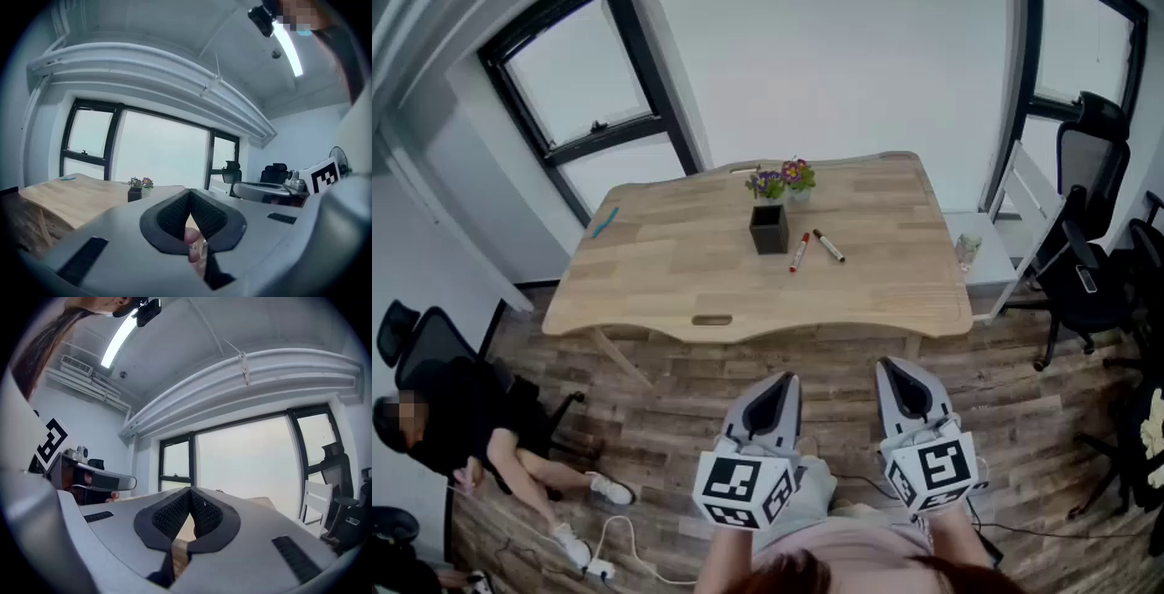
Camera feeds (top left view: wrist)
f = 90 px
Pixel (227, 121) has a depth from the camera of 1569 mm.
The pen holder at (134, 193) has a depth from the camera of 455 mm.
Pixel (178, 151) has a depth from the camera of 1470 mm.
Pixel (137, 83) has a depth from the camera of 941 mm.
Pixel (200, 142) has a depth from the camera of 1670 mm.
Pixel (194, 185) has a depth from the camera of 1537 mm.
